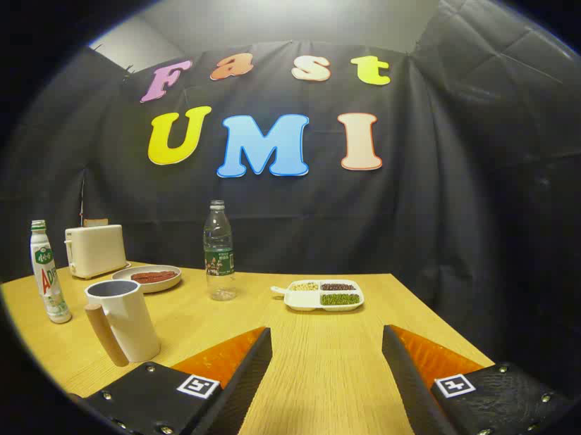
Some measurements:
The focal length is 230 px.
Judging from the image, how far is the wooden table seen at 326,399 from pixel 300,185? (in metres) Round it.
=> Looks like 0.77 m.
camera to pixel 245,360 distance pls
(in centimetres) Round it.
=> Looks like 9 cm.
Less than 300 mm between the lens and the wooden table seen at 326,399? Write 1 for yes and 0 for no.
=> 1
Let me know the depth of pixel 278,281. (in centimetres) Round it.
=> It's about 56 cm away.
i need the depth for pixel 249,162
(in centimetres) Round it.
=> 86 cm or so.
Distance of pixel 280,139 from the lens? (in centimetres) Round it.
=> It's roughly 87 cm from the lens.
